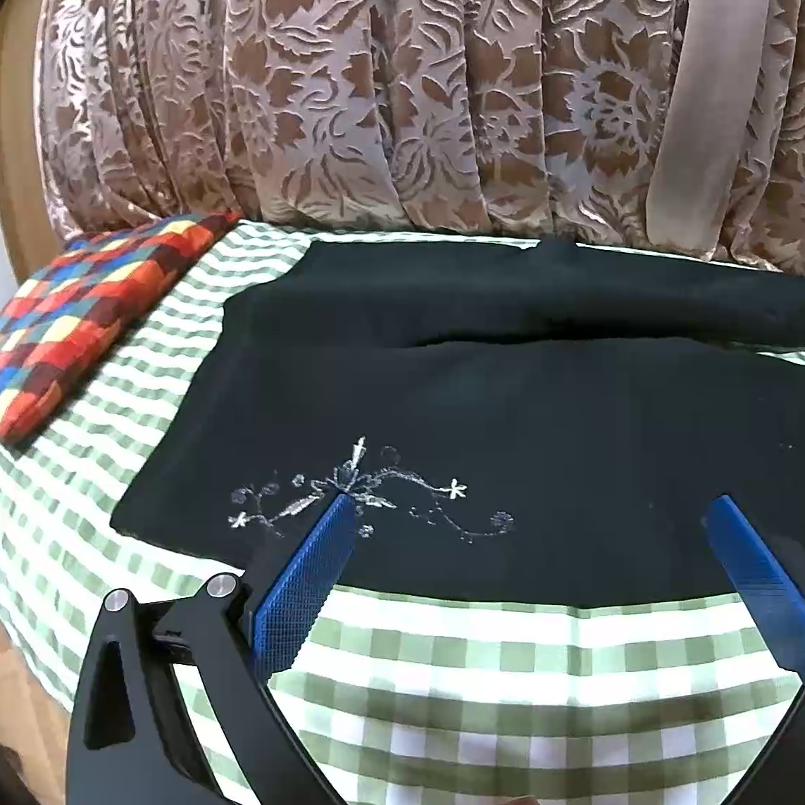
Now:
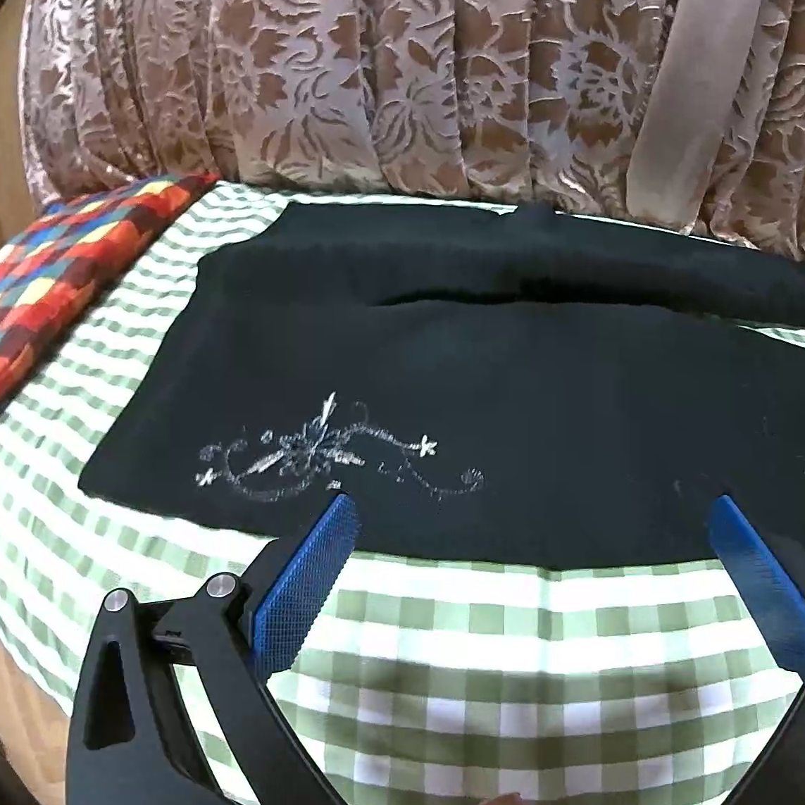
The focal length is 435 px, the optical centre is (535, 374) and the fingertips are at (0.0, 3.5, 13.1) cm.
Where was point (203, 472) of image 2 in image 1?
[236, 515]
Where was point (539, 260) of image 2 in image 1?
[563, 297]
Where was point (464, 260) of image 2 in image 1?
[488, 299]
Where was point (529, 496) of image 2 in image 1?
[557, 536]
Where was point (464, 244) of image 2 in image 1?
[487, 281]
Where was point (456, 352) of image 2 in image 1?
[481, 392]
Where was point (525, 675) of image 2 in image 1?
[554, 709]
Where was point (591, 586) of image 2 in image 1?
[619, 622]
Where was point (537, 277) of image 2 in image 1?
[561, 314]
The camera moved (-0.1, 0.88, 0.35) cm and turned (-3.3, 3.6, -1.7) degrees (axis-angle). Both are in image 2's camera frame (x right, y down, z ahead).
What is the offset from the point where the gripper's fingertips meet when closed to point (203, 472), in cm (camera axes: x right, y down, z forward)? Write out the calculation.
In image 1: (236, 515)
Lens distortion: too large to triangulate
Depth by eye ≈ 17.9 cm
Right of the camera ≈ -17.9 cm
Down from the camera ≈ 5.3 cm
Offset = (right, down, depth) - fingertips = (-17.9, 5.3, 17.9) - (0.0, 3.5, 13.1) = (-17.9, 1.8, 4.8) cm
Between the fingers? no
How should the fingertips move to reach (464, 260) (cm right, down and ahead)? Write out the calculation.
In image 1: (488, 299)
Lens distortion: too large to triangulate
Depth by eye ≈ 31.2 cm
Right of the camera ≈ -5.3 cm
Down from the camera ≈ -8.4 cm
Offset = (right, down, depth) - fingertips = (-5.3, -8.4, 31.2) - (0.0, 3.5, 13.1) = (-5.3, -11.9, 18.1) cm
Between the fingers? no
